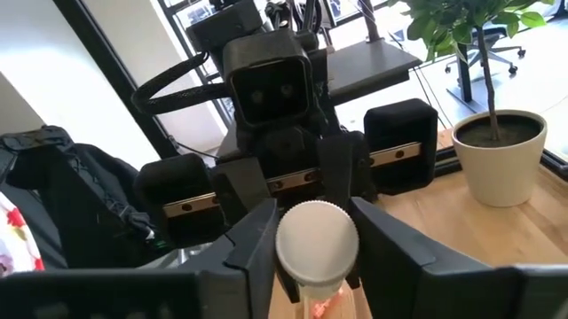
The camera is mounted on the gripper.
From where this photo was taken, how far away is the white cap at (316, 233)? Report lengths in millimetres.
Roughly 90 millimetres from the viewpoint.
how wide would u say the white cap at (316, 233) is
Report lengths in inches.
The white cap at (316, 233): about 1.0 inches.
